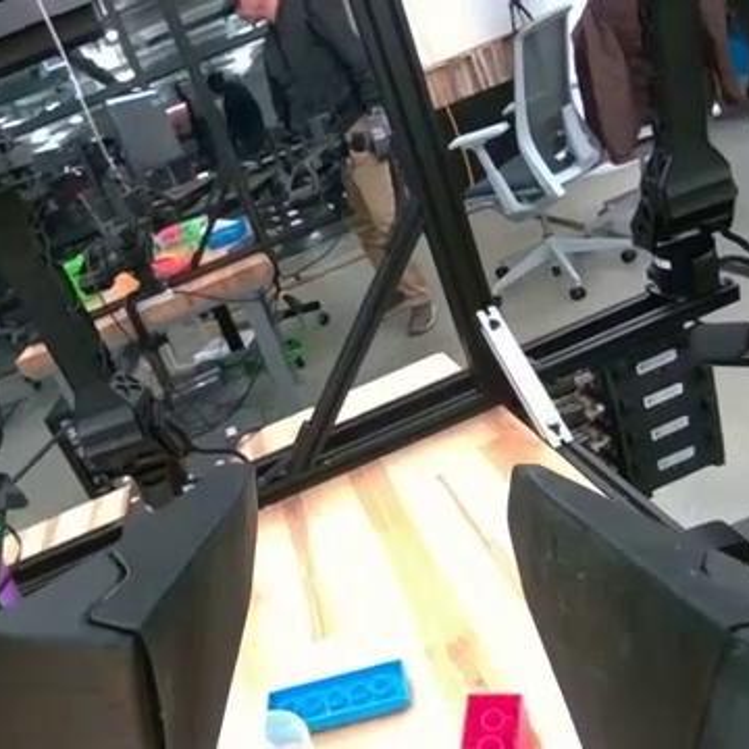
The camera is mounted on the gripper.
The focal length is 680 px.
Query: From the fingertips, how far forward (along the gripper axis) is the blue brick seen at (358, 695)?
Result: I'd say 23.9 centimeters.
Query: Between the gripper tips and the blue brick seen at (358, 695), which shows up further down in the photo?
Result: In the photo, the blue brick seen at (358, 695) appears further down.
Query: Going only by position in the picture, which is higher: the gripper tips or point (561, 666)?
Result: The gripper tips are higher in the picture.
